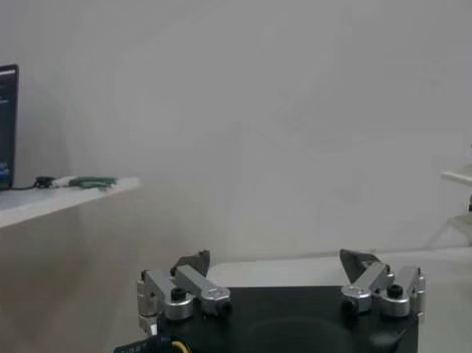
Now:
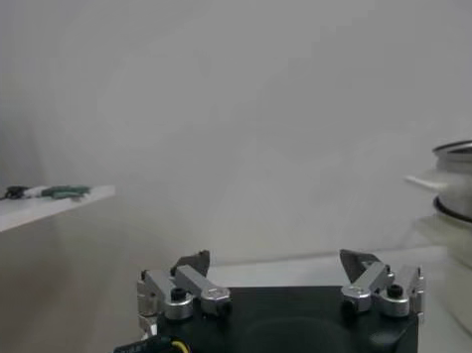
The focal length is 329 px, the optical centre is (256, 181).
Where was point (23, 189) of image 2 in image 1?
[51, 179]
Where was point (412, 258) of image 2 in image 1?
[443, 257]
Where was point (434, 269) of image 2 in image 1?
[468, 269]
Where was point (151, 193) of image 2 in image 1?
[174, 186]
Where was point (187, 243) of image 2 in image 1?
[207, 239]
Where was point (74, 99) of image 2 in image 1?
[100, 91]
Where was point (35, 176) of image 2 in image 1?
[63, 166]
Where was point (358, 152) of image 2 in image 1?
[385, 147]
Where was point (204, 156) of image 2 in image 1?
[227, 149]
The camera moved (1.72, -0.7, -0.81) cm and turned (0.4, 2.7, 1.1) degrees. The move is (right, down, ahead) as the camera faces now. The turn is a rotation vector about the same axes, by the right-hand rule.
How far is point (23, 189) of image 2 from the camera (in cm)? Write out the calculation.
Same point in image 1: (51, 179)
Lens distortion: small
With the camera's turn undone = (51, 179) rotated by (-0.4, -2.7, -1.1) degrees = (29, 185)
Disparity in x = 29 - 23 = 6 px, too small to triangulate
Depth by eye: about 57.6 cm
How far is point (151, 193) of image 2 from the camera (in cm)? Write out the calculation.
Same point in image 1: (174, 186)
Lens distortion: small
With the camera's turn undone = (174, 186) rotated by (-0.4, -2.7, -1.1) degrees = (157, 190)
Disparity in x = 157 - 151 = 6 px, too small to triangulate
Depth by eye: about 71.8 cm
